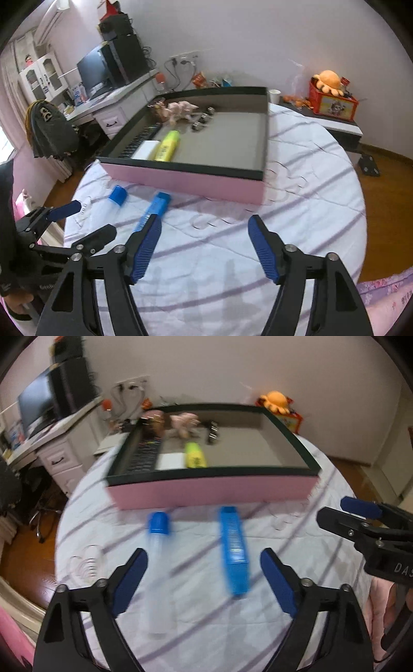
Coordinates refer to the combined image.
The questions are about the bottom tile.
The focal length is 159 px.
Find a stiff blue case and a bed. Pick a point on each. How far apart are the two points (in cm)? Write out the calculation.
Stiff blue case: at (233, 550), depth ≈ 15.4 cm
Bed: at (296, 522), depth ≈ 18.5 cm
Difference across the image ≈ 9.7 cm
Depth difference = 18.5 - 15.4 = 3.1 cm
Total distance = √(difference across the image² + depth difference²) = √(9.7² + 3.1²) = 10.2 cm
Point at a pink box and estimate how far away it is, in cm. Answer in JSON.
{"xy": [212, 490], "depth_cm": 18.6}
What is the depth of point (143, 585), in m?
0.141
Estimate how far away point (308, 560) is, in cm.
15.2
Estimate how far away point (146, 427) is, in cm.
27.7
